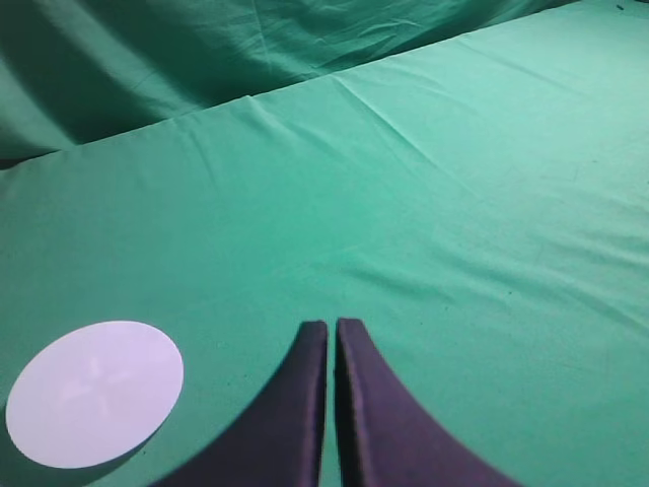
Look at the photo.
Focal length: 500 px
distance camera the spot at [437, 26]
Report lengths in centimetres.
83.3 centimeters
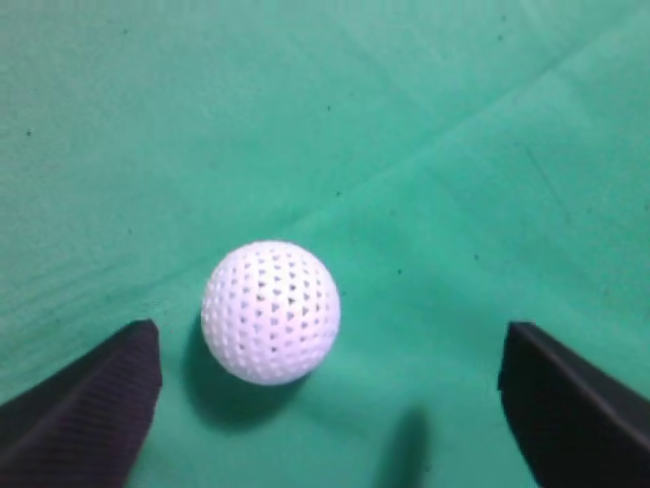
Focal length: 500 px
distance camera the ball located at [271, 312]
Report lengths in centimetres.
12.8 centimeters
